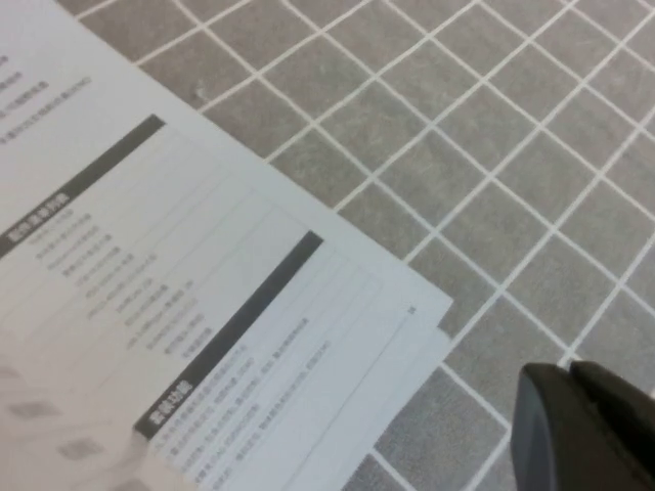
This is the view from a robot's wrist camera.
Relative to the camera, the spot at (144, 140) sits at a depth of 31 centimeters.
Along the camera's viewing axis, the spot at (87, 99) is 31 centimeters out.
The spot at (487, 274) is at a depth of 31 centimeters.
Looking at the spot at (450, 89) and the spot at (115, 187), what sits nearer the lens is the spot at (115, 187).
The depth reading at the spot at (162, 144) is 31 centimeters.
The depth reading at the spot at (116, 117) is 31 centimeters.
